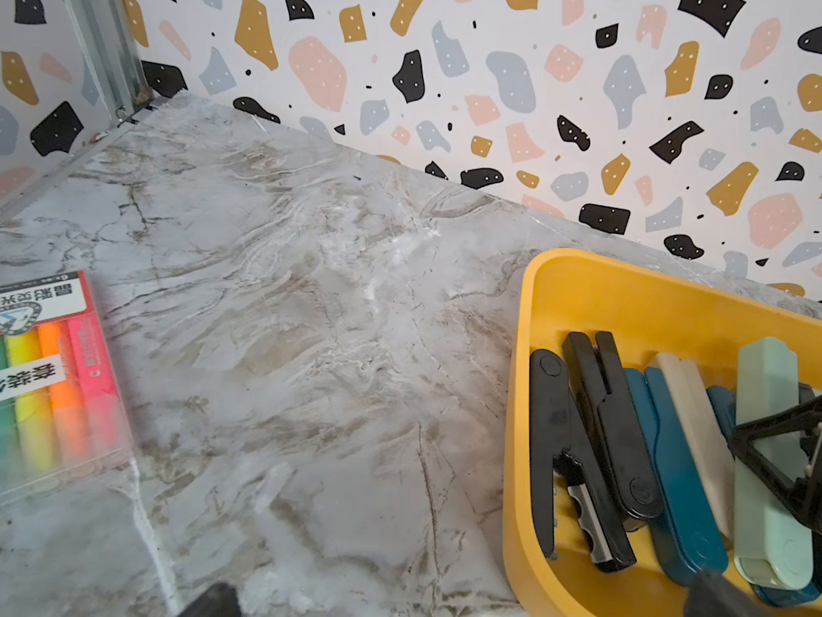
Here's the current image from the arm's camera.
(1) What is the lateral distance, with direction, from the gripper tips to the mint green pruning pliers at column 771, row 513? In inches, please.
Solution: 6.9 inches to the right
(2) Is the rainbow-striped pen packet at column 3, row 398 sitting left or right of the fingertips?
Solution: Left
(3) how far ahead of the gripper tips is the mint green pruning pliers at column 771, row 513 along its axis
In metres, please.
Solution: Approx. 0.119 metres
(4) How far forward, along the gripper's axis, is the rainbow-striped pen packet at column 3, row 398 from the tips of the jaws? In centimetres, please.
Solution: Approx. 13.5 centimetres
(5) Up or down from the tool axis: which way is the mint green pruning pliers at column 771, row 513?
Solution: Down
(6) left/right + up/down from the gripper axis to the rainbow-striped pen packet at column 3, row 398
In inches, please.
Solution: 9.3 inches to the left / 1.5 inches down
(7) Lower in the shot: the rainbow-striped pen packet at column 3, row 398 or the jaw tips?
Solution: The jaw tips
